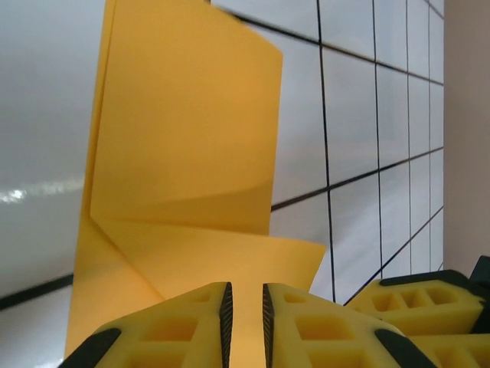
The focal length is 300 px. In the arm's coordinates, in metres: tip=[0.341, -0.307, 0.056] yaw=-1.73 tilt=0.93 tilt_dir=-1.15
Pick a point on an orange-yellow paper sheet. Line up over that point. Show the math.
Orange-yellow paper sheet: at (176, 207)
Spot straight below the gripper: (165, 268)
Gap right in the image ~ 0.005 m
Gap up in the image ~ 0.024 m
Image right, in the arm's axes = (cos(yaw), sin(yaw)) = (cos(-1.73), sin(-1.73)) = (-0.159, -0.987)
Image up, in the arm's axes = (-sin(yaw), cos(yaw)) = (0.987, -0.159)
Move = gap right * image right + gap up * image up = 0.005 * (-0.159, -0.987) + 0.024 * (0.987, -0.159) = (0.023, -0.009) m
Goal = tip + move = (0.341, -0.307) + (0.023, -0.009) = (0.364, -0.316) m
Distance to move = sqrt(0.023**2 + (-0.009)**2) = 0.025 m
Lined up already (within 0.02 m)? 0.025 >= 0.02, so no
